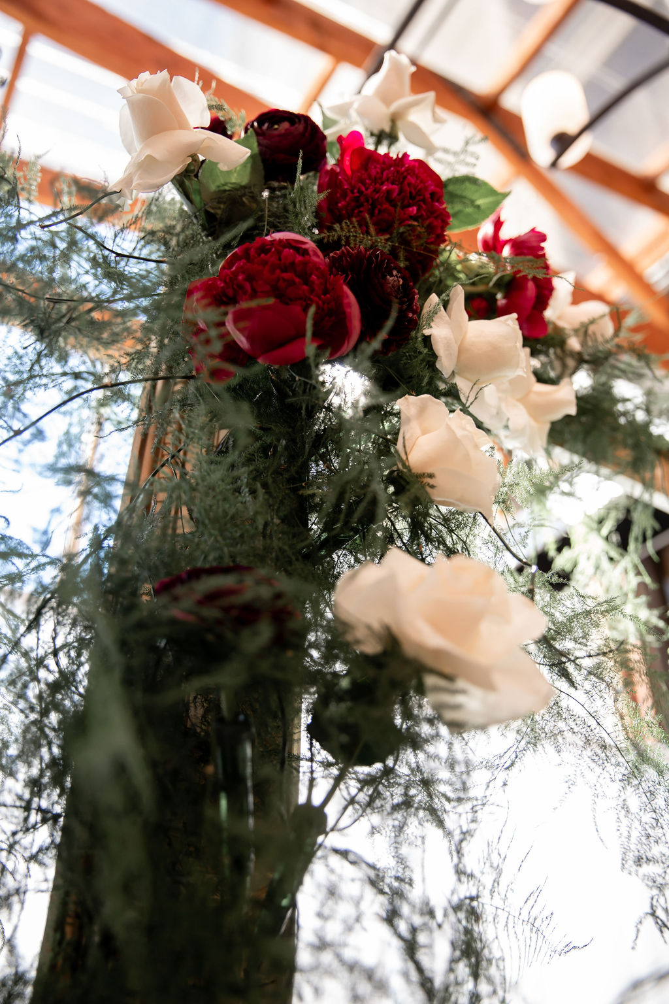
**Question:** Tell which is farther away: the floral arrangement at (378, 312) or the blooming white rose at (451, 633). Answer in a sentence.
**Answer:** Out of the floral arrangement at (378, 312) and the blooming white rose at (451, 633), the one further from the camera is the floral arrangement.

**Question:** Which one's nearer, the deep red flower at (384, 203) or the white lamp shade? Answer in a sentence.
**Answer:** Measured from the camera, the closer of the deep red flower at (384, 203) and the white lamp shade is the deep red flower.

**Question:** What is the maximum extent of the blooming white rose at (451, 633)? Answer in a sentence.
**Answer:** The span of the blooming white rose at (451, 633) along its longest direction is 4.0 inches.

**Question:** The white lamp shade: how wide? Answer in a sentence.
**Answer:** The breadth of the white lamp shade is about 5.4 inches.

